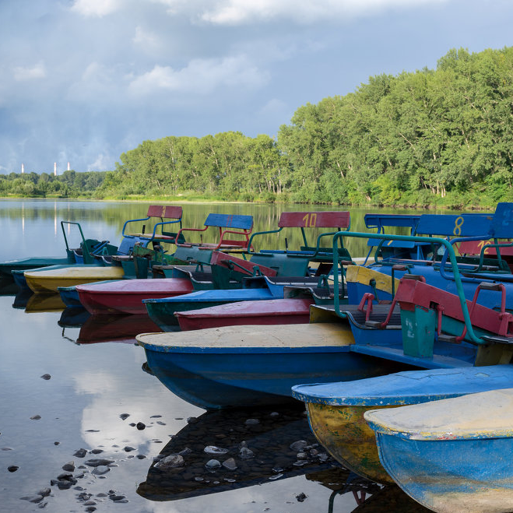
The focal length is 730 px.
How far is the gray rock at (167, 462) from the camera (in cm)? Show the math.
Edge pixels: (154, 464), (184, 460)
True size ≈ 28.2 cm
Size in the image = √((184 - 154)² + (464 - 460)²) = 30 px
Distance = focal length · true size / size in the image = 730 · 28.2 / 30 = 686.2 cm
